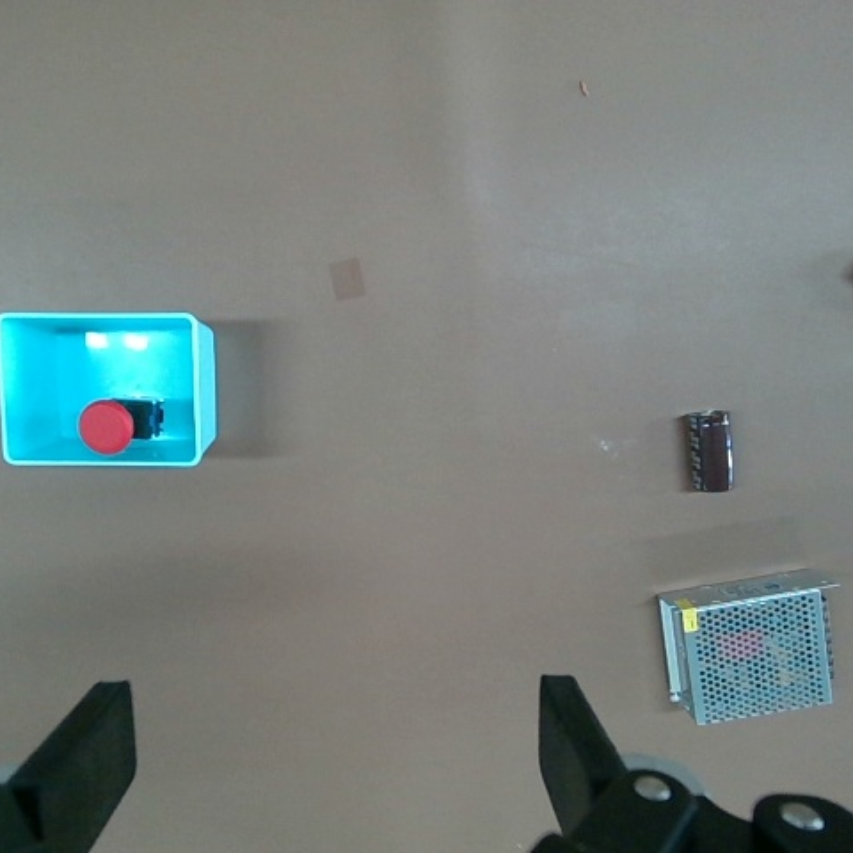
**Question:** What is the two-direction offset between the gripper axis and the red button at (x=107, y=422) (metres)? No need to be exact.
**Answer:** Left: 0.18 metres, then up: 0.04 metres.

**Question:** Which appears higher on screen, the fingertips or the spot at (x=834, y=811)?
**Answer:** The fingertips.

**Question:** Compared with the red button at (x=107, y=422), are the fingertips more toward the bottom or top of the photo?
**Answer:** Bottom.

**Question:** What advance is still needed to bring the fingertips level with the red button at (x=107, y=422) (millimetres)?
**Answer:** ~320 millimetres.

